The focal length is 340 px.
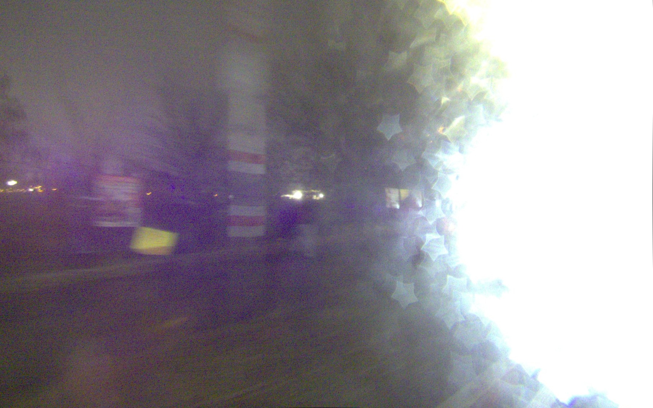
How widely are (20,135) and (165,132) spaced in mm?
29012

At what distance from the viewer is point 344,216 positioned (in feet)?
39.1

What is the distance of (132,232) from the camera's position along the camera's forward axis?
8850mm

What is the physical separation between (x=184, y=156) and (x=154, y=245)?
244 cm

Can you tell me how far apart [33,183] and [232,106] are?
24.9ft

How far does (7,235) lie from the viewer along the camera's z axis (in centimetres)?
755

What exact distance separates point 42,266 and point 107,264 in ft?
4.74

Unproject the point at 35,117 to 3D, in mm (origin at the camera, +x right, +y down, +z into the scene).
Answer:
(-7569, -2103, 8929)

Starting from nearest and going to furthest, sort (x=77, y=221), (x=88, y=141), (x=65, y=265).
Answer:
(x=65, y=265)
(x=77, y=221)
(x=88, y=141)

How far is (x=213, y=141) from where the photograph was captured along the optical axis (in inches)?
387

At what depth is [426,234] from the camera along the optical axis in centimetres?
1340

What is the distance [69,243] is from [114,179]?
1.67 meters

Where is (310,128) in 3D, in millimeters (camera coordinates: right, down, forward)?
(-485, -2766, 13552)

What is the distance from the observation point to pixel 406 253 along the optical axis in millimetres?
8788

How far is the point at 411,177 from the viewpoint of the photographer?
16396mm

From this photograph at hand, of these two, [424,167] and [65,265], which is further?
[424,167]

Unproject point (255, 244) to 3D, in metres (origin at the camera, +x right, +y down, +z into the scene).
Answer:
(-1.78, 1.14, 9.03)

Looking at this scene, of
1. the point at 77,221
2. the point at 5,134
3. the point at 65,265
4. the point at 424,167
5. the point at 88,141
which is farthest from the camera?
the point at 5,134

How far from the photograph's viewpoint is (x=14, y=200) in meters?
7.41

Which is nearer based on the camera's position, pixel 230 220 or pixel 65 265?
pixel 65 265

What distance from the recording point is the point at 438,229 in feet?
52.7

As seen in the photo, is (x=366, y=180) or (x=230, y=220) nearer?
(x=230, y=220)

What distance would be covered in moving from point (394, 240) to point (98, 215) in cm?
848
